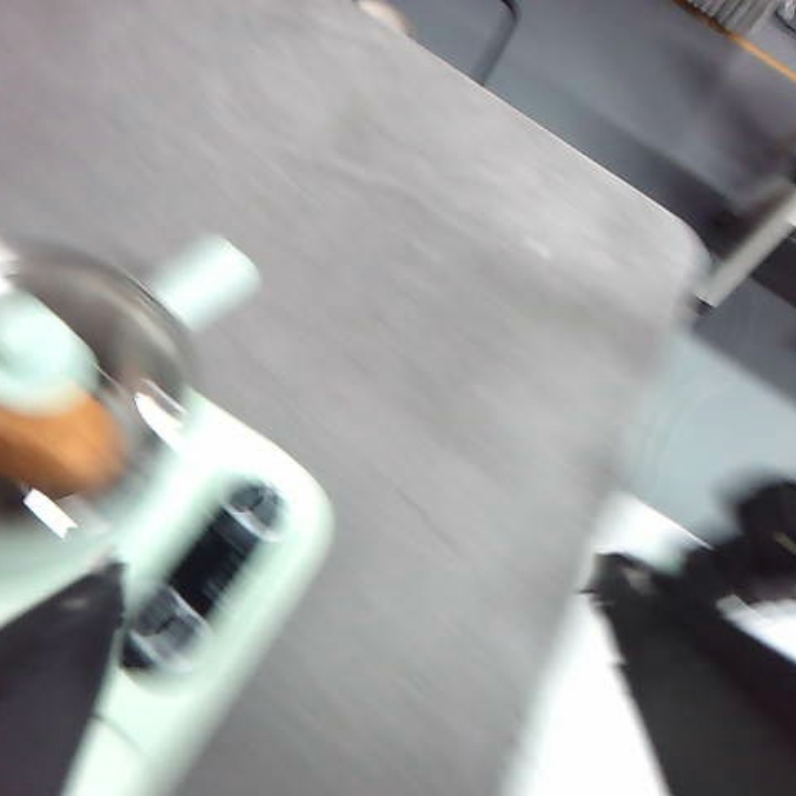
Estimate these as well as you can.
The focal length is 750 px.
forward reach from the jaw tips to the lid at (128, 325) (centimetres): 26.8
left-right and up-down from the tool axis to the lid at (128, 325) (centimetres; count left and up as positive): 12.1, -2.9
